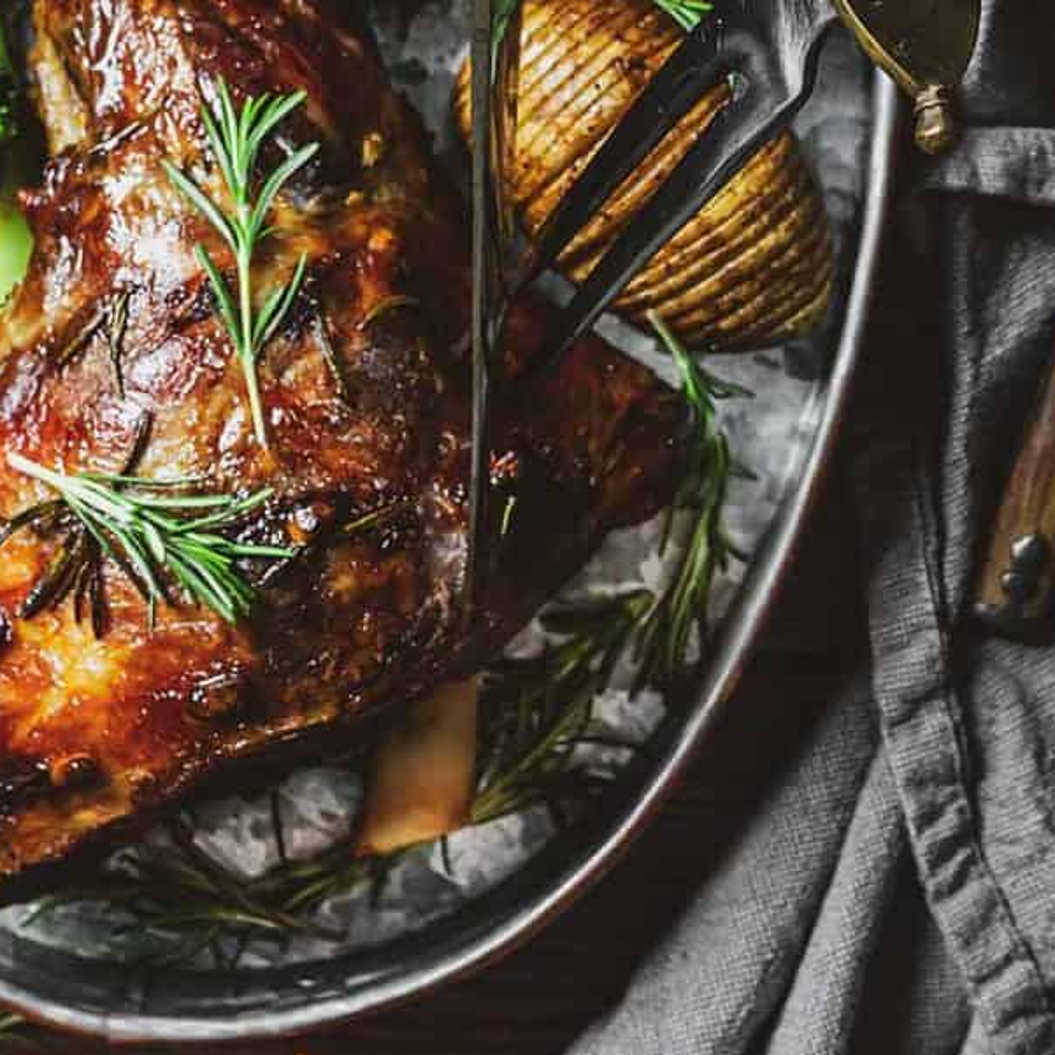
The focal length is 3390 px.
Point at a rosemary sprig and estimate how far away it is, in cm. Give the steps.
Location: (246, 223)
Edges: (223, 81), (265, 450)
Size in pixels = √((265 − 223)² + (450 − 81)²) = 371 px
Actual size ≈ 7.3 cm
Depth = focal length × actual size / size in pixels = 3390 × 7.3 / 371 = 66.7 cm
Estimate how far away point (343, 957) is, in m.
0.729
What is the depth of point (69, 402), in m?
0.671
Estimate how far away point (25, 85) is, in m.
0.733
